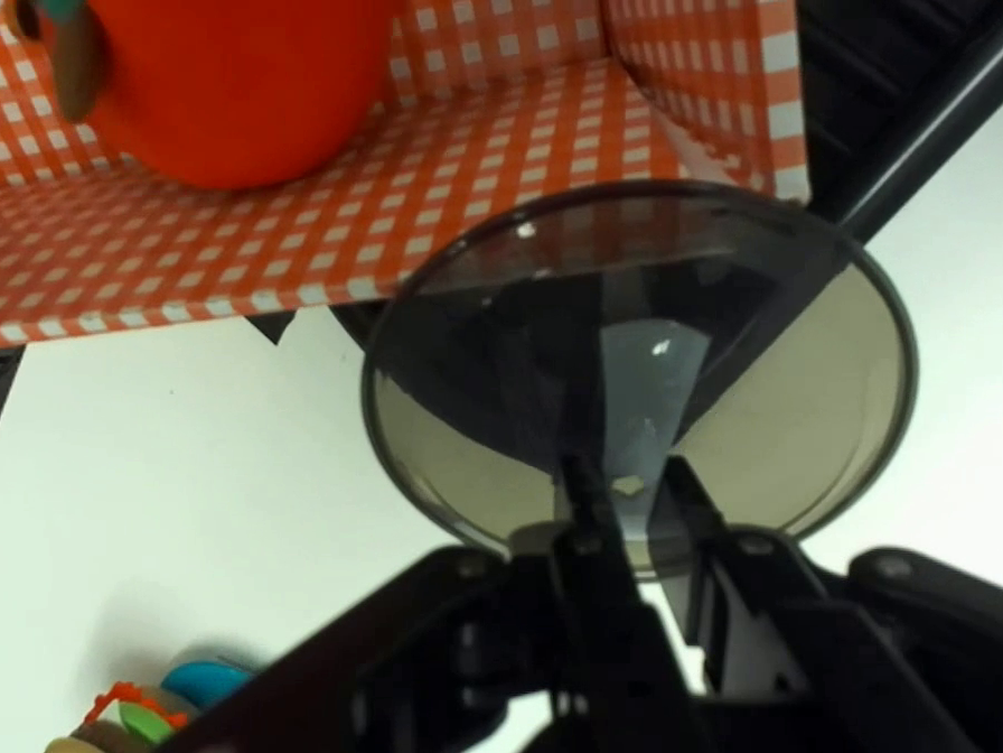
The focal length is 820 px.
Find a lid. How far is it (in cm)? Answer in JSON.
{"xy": [650, 321], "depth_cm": 16.0}
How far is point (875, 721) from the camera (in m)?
0.083
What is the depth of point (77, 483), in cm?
38.3
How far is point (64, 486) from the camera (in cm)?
38.8
